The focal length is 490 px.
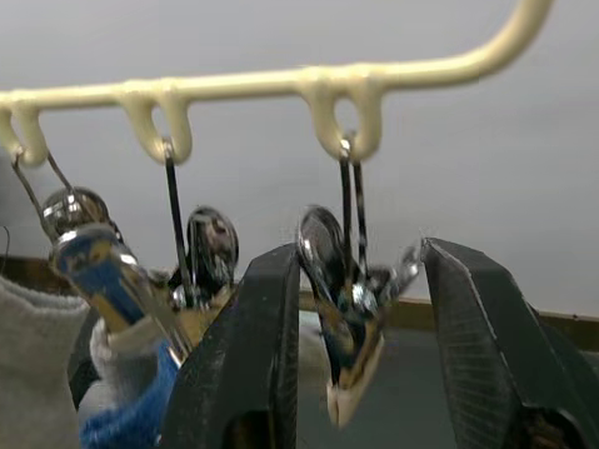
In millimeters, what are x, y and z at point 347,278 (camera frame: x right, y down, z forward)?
(11, 12, 110)

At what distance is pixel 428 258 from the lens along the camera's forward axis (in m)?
0.103

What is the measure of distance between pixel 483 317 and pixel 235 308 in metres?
0.037

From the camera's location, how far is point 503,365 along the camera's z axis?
0.210 ft

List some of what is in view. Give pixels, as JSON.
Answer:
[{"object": "empty end clip", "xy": [344, 339]}]

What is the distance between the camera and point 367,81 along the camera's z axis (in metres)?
0.113

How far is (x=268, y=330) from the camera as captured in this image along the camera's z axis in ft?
0.235

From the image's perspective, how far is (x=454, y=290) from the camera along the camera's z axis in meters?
0.086

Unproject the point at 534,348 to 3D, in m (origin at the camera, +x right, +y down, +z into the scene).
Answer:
(0.032, 0.017, 0.065)

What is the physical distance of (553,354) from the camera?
0.212 feet

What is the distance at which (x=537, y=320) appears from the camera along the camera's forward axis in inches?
2.73

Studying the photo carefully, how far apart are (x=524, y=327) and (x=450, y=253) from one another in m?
0.025

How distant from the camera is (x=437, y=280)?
9.8 centimetres
